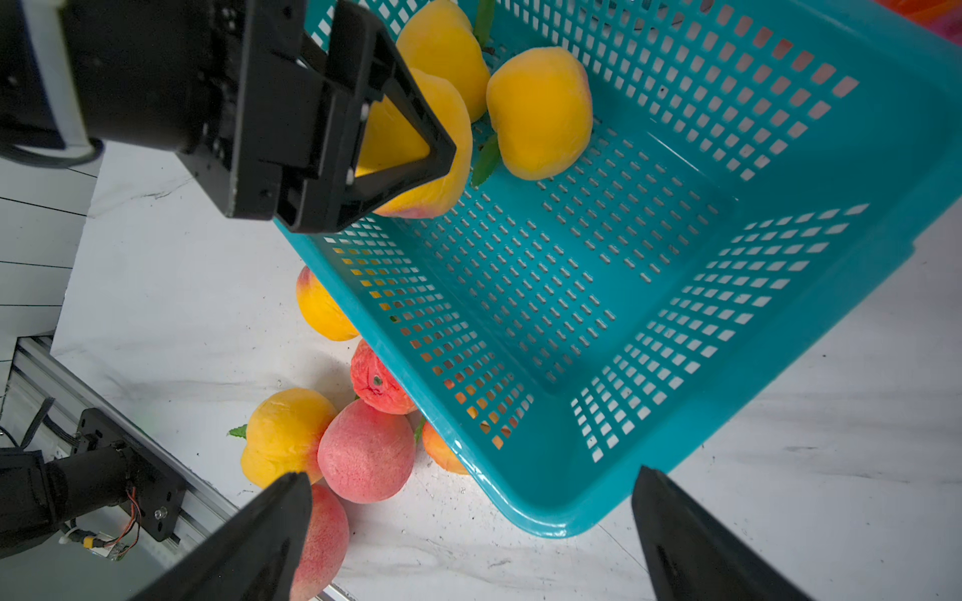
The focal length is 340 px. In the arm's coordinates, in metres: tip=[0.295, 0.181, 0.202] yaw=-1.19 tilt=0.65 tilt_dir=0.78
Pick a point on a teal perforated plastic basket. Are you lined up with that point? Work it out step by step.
Teal perforated plastic basket: pixel (579, 318)
Where the gripper would land if it went straight down: (534, 403)
Gap right in the picture ≈ 0.035 m
Gap up in the picture ≈ 0.059 m
Picture right, in the arm's axes = (cos(yaw), sin(yaw)) = (cos(-1.19), sin(-1.19)) = (0.372, -0.928)
Picture up, in the arm's axes = (-sin(yaw), cos(yaw)) = (0.928, 0.372)
Move = gap right × picture right + gap up × picture up = 0.035 × (0.372, -0.928) + 0.059 × (0.928, 0.372) = (0.068, -0.011) m
Goal = tip + move = (0.295, 0.181) + (0.068, -0.011) = (0.363, 0.170) m
Distance to move = √(0.068² + (-0.011)²) = 0.069 m
Lined up (within 0.02 m)? 0.069 ≥ 0.02, so no
